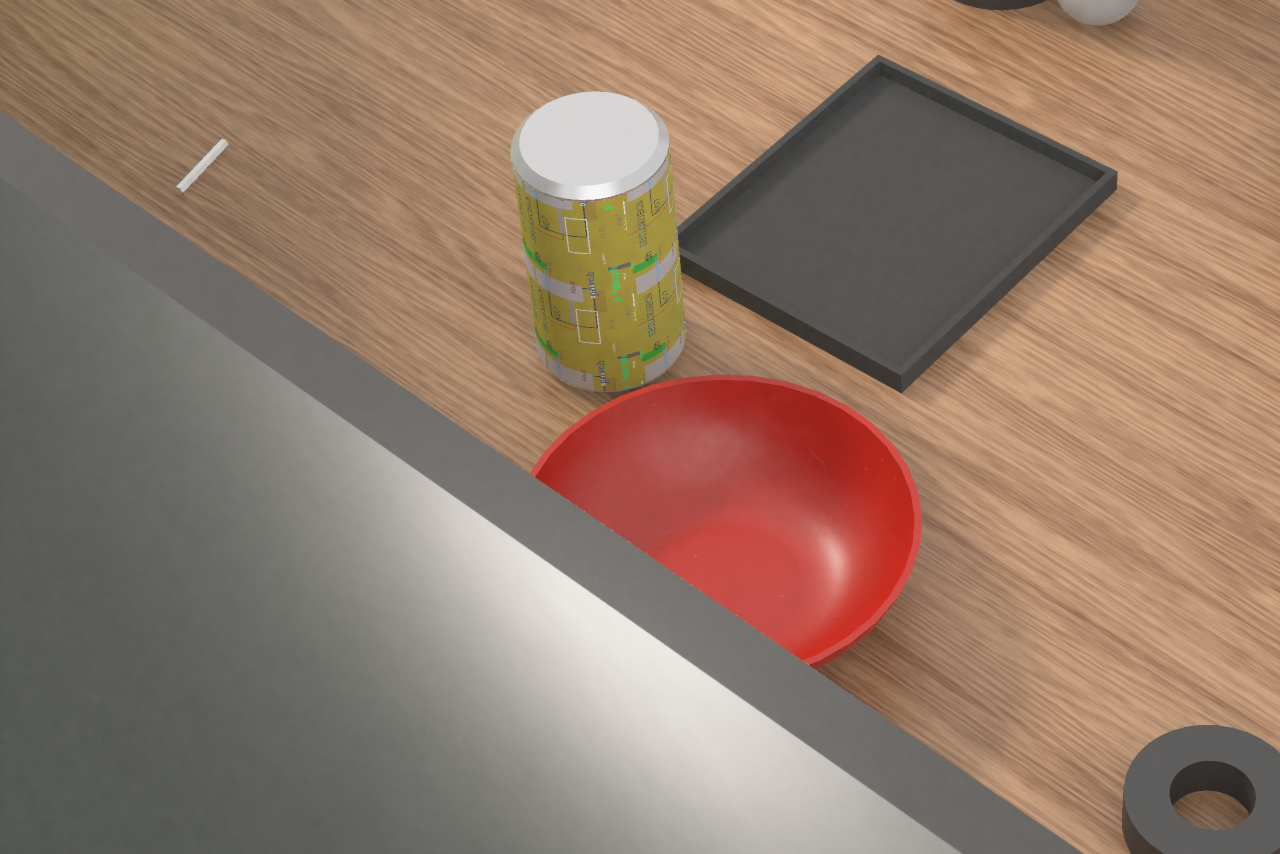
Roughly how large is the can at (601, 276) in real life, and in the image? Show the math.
True size ≈ 13.2 cm
Endpoints: (585, 92), (611, 391)
Apparent size = sqrt((611 - 585)^2 + (391 - 92)^2) = 300 px
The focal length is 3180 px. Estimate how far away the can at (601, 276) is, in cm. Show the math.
Depth = focal length * true size / apparent size = 3180 * 13.2 / 300 = 139.9 cm
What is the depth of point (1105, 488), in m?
1.326
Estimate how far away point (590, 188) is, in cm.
129.5
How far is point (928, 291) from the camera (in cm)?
140.8
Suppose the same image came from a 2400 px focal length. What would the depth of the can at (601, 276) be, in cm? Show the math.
Depth = focal length * true size / apparent size = 2400 * 13.2 / 300 = 105.6 cm
